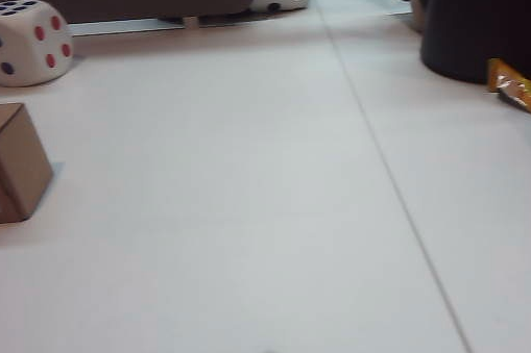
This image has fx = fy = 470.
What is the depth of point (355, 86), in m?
0.530
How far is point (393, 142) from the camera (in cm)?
42.8
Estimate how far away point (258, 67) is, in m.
0.589
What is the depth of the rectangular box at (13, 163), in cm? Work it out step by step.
True size ≈ 9.0 cm
Edge pixels: (13, 103), (13, 221)
Size in the image = 221 − 103 = 118 px
Depth = focal length × true size / size in the image = 470 × 9.0 / 118 = 35.8 cm
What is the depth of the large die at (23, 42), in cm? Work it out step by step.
True size ≈ 10.3 cm
Edge pixels: (22, 0), (25, 84)
Size in the image = √((25 − 22)² + (84 − 0)²) = 84 px
Depth = focal length × true size / size in the image = 470 × 10.3 / 84 = 57.6 cm
